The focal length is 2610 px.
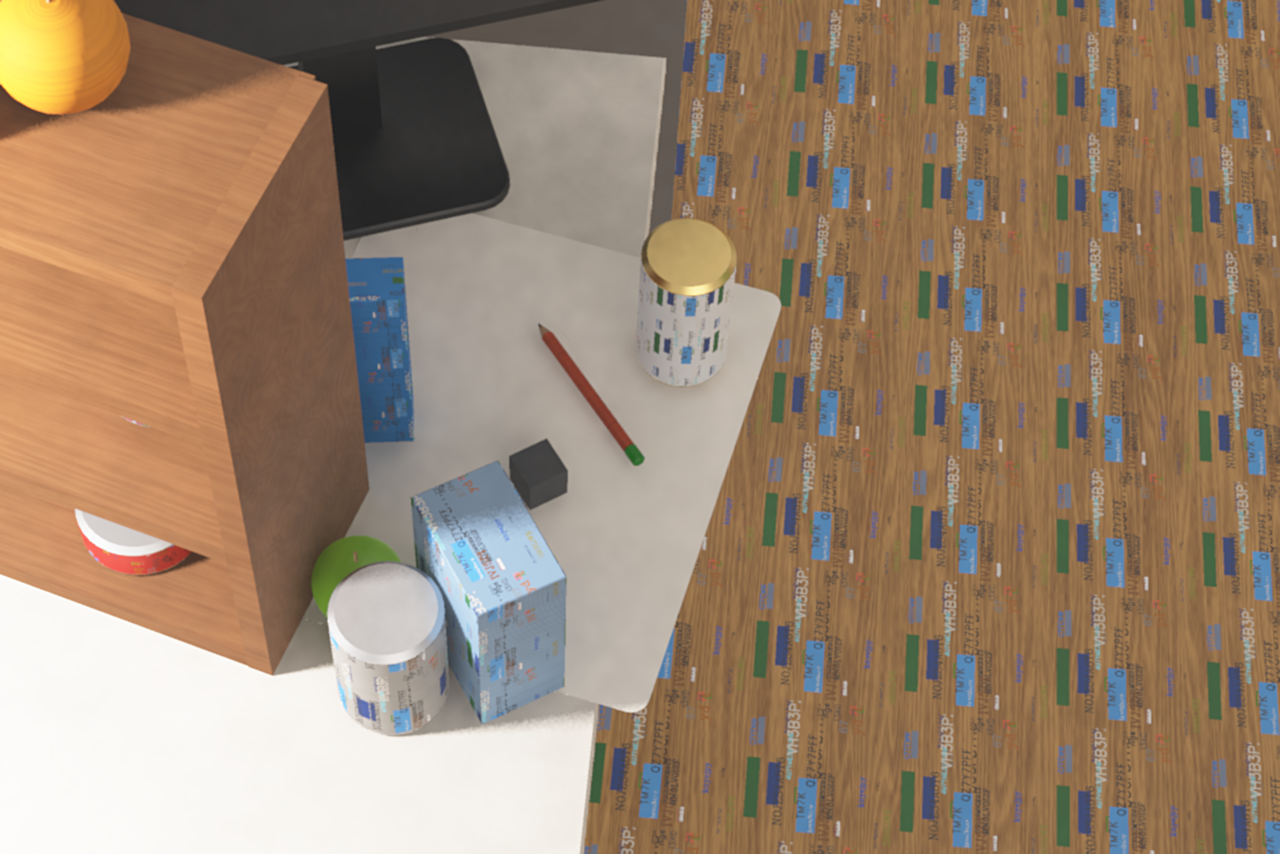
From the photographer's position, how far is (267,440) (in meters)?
1.567

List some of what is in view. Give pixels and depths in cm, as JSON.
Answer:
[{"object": "can", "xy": [389, 647], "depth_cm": 163.8}, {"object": "box", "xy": [493, 590], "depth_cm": 161.4}]

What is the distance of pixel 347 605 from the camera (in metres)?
1.653

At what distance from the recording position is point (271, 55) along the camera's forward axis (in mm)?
1869

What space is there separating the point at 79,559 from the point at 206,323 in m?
0.426

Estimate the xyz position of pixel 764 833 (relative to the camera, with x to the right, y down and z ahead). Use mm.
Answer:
(130, 424, 2720)

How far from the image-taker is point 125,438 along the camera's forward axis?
1.658m

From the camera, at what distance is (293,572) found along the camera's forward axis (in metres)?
1.713

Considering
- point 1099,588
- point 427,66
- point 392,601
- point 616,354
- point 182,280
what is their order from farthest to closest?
point 1099,588 → point 427,66 → point 616,354 → point 392,601 → point 182,280

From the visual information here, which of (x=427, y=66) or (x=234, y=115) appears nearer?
(x=234, y=115)

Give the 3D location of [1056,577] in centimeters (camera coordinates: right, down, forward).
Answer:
(46.3, 16.7, 289.6)

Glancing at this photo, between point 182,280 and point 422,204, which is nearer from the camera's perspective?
point 182,280

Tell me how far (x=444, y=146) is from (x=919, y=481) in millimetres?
1116

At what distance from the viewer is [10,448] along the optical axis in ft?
5.416

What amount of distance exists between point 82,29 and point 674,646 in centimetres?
154.9

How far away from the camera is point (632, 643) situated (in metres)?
1.769

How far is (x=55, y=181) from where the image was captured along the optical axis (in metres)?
1.416

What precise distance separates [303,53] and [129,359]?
427 mm
